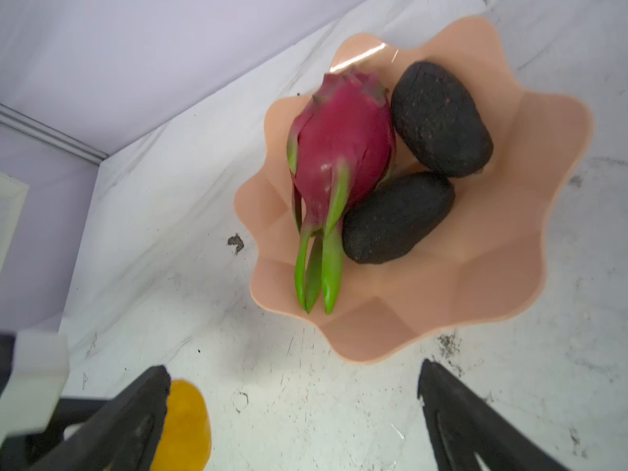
**Question:** Roughly how long would you say the blackish bumpy oval fruit at x=439, y=126 is? Reply in plain English.
**Answer:** 8.9 cm end to end.

**Question:** How far away does the blackish bumpy oval fruit at x=439, y=126 sit from the point where this was shot? Reply in plain English.
**Answer:** Roughly 18.4 cm.

